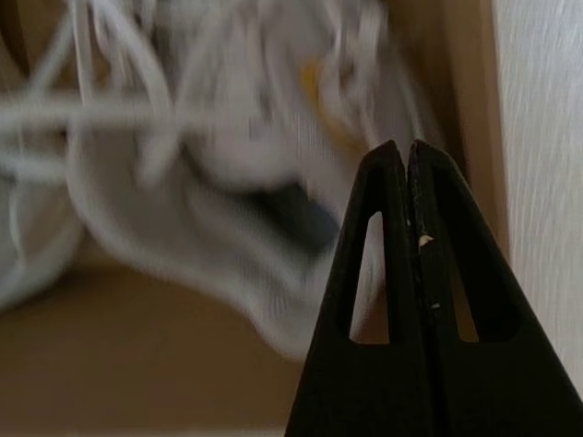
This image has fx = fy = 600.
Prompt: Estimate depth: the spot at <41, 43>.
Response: 0.262 metres

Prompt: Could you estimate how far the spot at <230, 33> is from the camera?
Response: 0.221 metres

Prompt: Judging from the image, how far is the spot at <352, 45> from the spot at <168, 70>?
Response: 0.074 metres

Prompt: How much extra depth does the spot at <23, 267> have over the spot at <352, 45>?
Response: 0.074 metres

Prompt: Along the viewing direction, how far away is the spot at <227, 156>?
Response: 0.224 metres

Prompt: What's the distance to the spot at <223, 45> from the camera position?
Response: 0.223 metres

